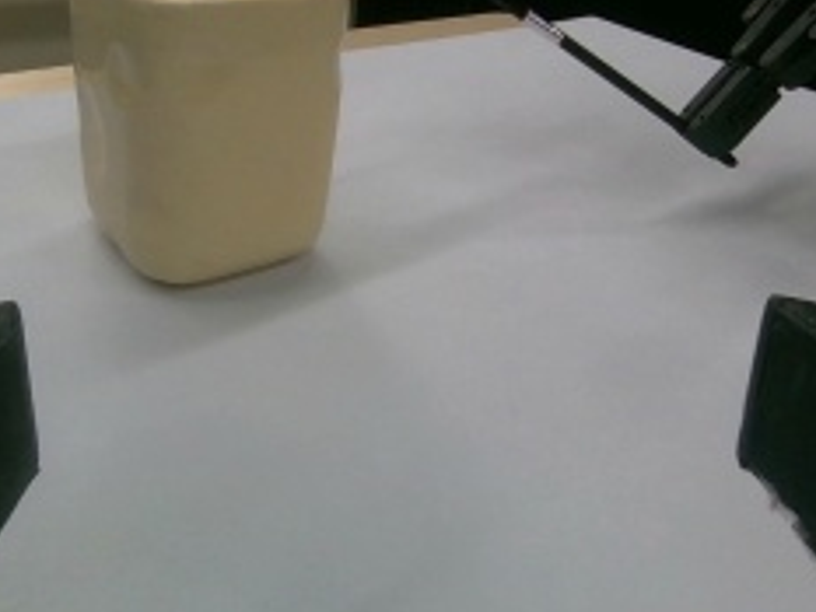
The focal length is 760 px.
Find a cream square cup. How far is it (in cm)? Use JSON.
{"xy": [204, 64], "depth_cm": 24.0}
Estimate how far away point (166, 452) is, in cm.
22.4
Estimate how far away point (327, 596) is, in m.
0.189
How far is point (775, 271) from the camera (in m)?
0.344
